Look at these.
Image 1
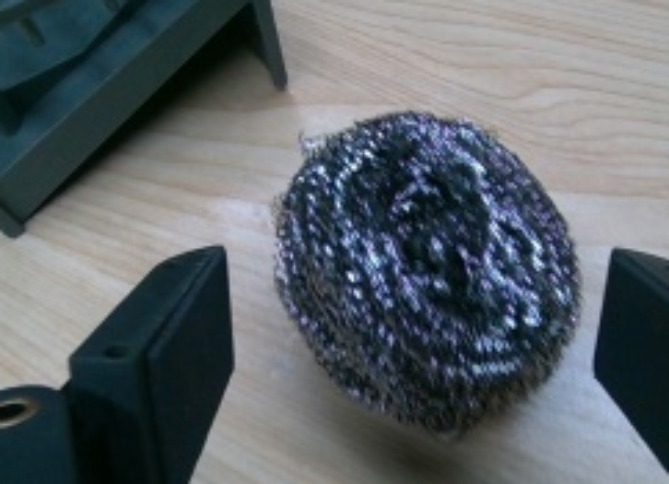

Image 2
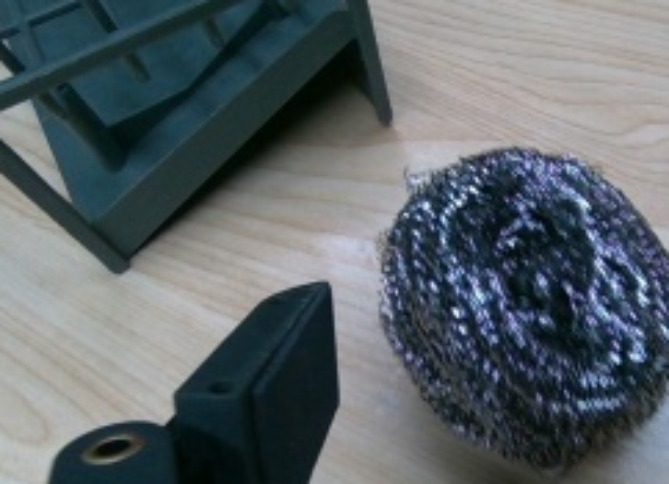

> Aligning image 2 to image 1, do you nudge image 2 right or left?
left
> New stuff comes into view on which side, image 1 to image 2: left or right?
left
